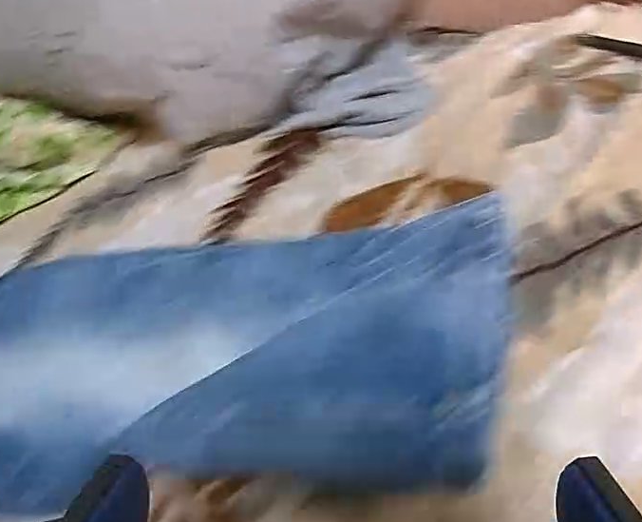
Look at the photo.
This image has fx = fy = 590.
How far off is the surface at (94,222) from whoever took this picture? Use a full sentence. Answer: The surface at (94,222) sits 441 millimeters from the camera.
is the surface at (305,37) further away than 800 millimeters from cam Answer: no
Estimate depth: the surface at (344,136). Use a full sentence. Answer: From the look of it, the surface at (344,136) is 411 millimeters from the camera.
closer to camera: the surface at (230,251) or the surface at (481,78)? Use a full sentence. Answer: In this photo, of the surface at (230,251) and the surface at (481,78), the one closer to the camera is the surface at (230,251).
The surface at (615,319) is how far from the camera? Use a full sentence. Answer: Relative to the camera, the surface at (615,319) sits at a depth of 251 millimeters.
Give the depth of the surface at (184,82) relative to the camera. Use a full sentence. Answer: Looking through the camera, the surface at (184,82) is about 407 millimeters away.
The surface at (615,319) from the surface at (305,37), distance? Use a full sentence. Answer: The real-world distance between the surface at (615,319) and the surface at (305,37) is approximately 287 millimeters.
